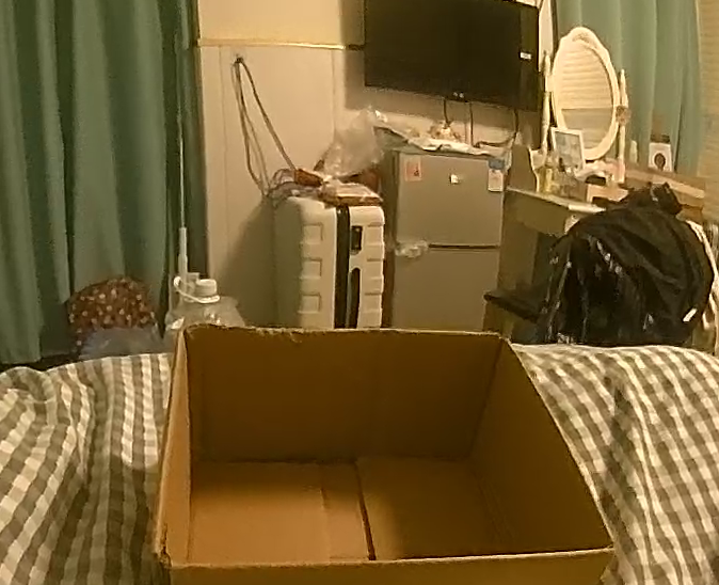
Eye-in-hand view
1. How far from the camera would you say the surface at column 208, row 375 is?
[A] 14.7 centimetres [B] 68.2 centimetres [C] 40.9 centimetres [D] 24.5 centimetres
C
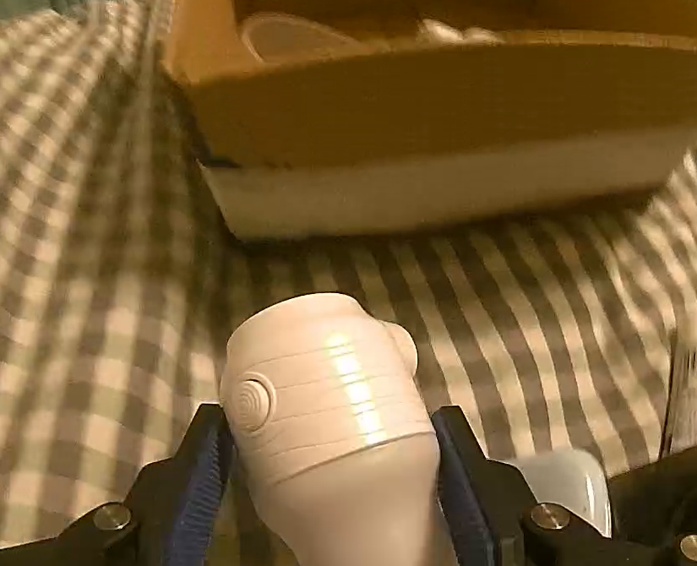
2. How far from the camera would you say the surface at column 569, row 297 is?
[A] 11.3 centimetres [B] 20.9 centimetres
B
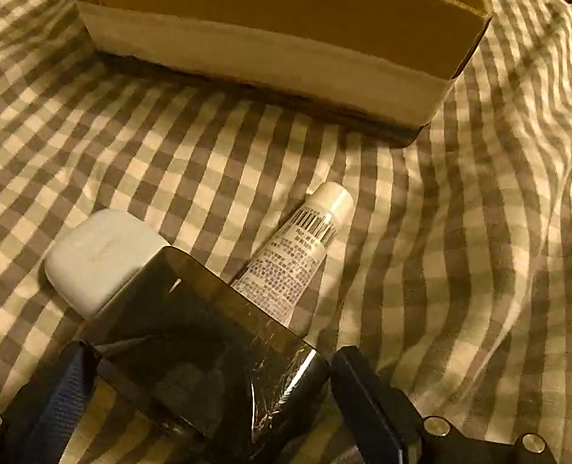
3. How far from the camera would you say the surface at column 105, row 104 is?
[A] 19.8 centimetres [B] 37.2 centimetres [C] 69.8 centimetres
A
